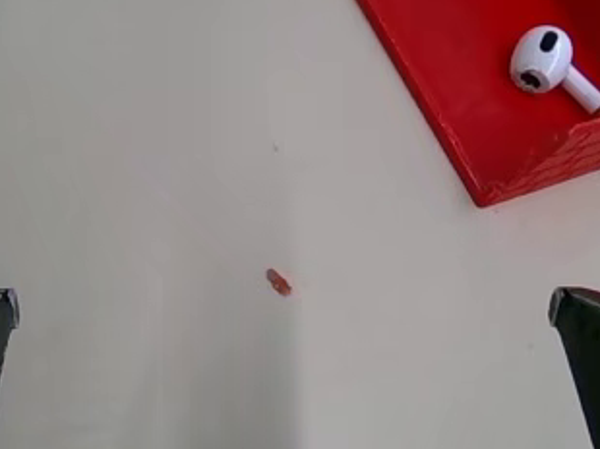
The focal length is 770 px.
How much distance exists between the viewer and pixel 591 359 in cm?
9.6

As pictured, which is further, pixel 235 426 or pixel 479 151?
pixel 479 151

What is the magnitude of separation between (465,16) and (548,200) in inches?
2.73

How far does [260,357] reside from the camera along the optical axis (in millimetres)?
177

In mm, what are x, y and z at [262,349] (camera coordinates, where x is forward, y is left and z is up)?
(178, 9, -29)

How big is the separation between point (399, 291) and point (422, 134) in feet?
0.18

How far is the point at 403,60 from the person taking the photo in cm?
23.8

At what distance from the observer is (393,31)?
245mm

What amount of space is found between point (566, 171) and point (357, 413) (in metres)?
0.10

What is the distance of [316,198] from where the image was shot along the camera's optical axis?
0.20 metres

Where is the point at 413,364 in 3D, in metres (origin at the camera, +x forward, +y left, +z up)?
(0.190, -0.028, -0.035)

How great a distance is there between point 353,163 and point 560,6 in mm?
113

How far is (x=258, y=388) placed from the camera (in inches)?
6.81

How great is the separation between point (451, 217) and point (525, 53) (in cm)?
6.7

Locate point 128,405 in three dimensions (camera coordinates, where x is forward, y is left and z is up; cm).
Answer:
(16.1, 3.7, -3.9)

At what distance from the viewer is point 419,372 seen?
189 millimetres

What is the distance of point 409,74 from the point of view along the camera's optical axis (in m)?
0.24

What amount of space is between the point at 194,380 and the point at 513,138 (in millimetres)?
131

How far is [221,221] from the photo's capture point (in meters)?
0.19
